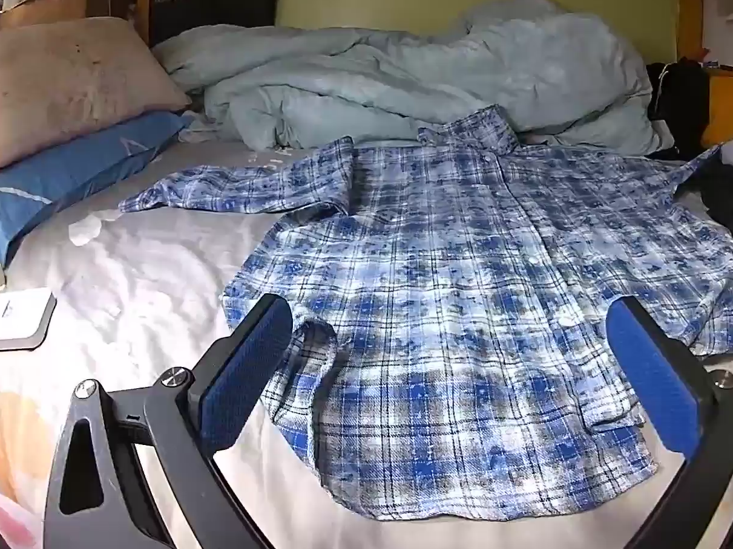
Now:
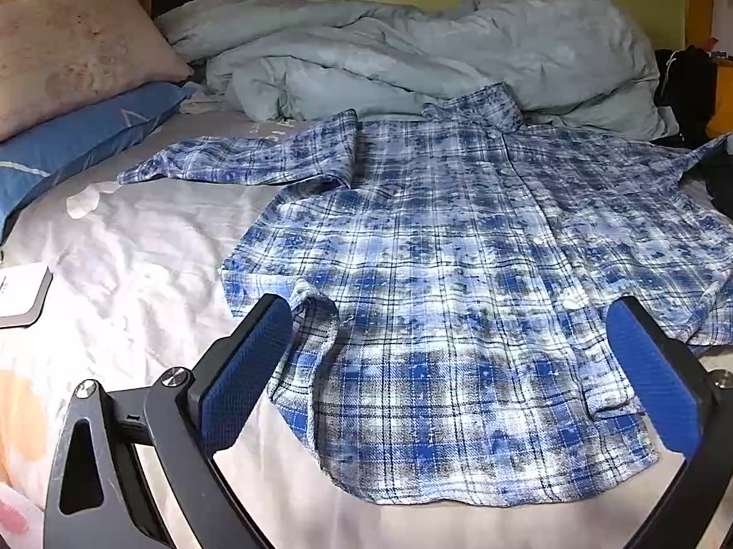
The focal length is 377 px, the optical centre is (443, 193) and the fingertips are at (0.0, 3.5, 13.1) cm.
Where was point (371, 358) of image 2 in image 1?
[370, 379]
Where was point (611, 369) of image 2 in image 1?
[607, 383]
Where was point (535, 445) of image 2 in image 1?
[533, 459]
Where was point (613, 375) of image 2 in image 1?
[609, 389]
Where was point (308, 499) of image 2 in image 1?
[311, 517]
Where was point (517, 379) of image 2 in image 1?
[513, 396]
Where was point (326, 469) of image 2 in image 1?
[327, 487]
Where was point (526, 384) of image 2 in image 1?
[523, 401]
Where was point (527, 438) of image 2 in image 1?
[524, 453]
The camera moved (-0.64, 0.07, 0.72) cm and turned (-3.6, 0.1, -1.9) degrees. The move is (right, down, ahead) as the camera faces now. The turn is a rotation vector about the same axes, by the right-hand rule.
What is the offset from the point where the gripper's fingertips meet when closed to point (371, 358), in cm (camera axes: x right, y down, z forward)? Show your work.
Same point in image 1: (370, 379)
Lens distortion: too large to triangulate
Depth by eye ≈ 22.6 cm
Right of the camera ≈ -4.7 cm
Down from the camera ≈ 10.8 cm
From the fingertips = (right, down, depth) − fingertips = (-4.7, 10.8, 22.6) − (0.0, 3.5, 13.1) = (-4.7, 7.3, 9.5) cm
Between the fingers? no
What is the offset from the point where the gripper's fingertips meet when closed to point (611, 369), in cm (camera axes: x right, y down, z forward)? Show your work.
Same point in image 1: (607, 383)
Lens distortion: large, but it has little effect on this depth
Without the rotation = (607, 383) rotated by (3.6, -0.1, 1.9) degrees = (596, 359)
Disparity in x = 596 − 611 = -15 px
Pixels from centre = 596 − 443 = 153 px
Depth = (focal length × move right − pixels from centre × move ahead) / disparity = (377 × (-0.64) − 153 × 0.72) / (-15) = (-241.28 − 110.16) / (-15) = -351.44 / (-15) = 23.4 cm
Right of the camera ≈ 12.3 cm
Down from the camera ≈ 13.0 cm
From the fingertips = (right, down, depth) − fingertips = (12.3, 13.0, 23.4) − (0.0, 3.5, 13.1) = (12.3, 9.5, 10.3) cm
Between the fingers? no
